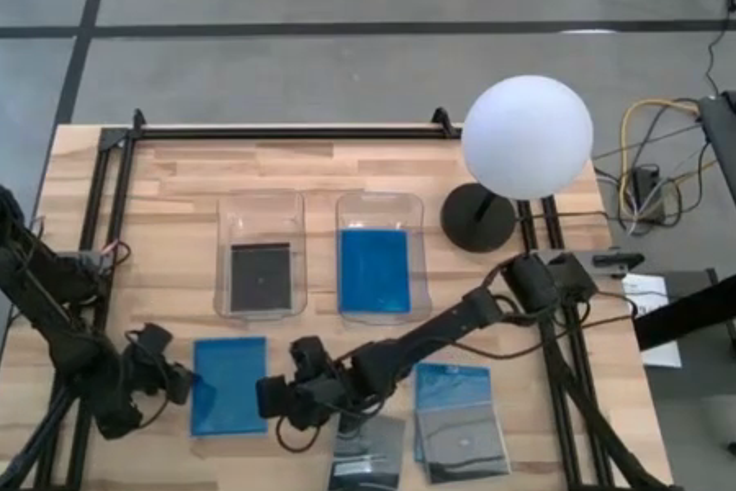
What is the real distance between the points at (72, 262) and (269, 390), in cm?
40.5
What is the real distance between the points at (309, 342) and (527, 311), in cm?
35.0
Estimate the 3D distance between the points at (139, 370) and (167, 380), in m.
0.048
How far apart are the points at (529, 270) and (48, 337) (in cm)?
66.8
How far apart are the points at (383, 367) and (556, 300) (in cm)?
24.8
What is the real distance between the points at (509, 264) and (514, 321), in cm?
7.8
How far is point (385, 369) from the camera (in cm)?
73.0
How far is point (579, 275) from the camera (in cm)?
88.2
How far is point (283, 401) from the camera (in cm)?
82.2
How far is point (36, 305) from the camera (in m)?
0.705
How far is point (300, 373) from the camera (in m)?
0.848
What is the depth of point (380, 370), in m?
0.732
